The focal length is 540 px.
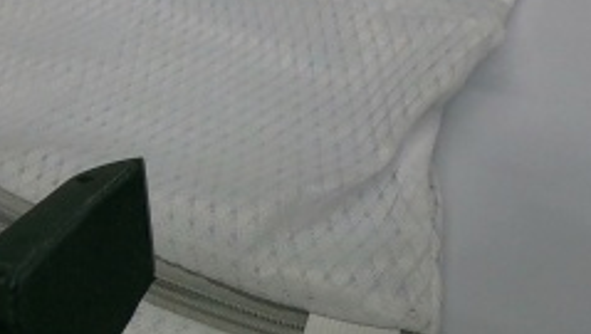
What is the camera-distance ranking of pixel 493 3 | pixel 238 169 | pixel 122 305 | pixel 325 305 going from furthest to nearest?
pixel 493 3 > pixel 238 169 > pixel 325 305 > pixel 122 305

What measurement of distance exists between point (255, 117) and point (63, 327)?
121mm

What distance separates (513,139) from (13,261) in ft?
0.516

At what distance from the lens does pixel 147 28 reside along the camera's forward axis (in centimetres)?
21.7

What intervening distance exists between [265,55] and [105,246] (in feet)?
0.442

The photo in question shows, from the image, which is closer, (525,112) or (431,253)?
(431,253)

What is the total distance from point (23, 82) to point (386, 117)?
133mm

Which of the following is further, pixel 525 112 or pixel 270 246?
pixel 525 112

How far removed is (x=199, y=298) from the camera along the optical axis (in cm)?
15.0

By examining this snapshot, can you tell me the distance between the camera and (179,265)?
0.509ft

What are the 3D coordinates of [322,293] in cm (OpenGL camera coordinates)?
(0.8, -3.4, -14.7)

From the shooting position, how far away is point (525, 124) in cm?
18.3

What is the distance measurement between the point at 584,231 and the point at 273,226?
94 mm

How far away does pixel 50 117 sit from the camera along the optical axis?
192 millimetres

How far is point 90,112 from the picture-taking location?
192 millimetres

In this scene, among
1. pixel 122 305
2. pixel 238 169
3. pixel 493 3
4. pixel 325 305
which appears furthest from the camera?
pixel 493 3

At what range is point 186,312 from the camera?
14.8 cm

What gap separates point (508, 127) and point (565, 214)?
3.7 centimetres

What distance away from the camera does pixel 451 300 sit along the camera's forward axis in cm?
14.8

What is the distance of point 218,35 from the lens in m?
0.212

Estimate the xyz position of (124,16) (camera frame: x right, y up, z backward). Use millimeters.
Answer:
(-69, 62, -222)

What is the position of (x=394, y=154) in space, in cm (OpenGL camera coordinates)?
(3.2, 0.4, -17.3)

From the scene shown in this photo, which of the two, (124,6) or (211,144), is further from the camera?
(124,6)
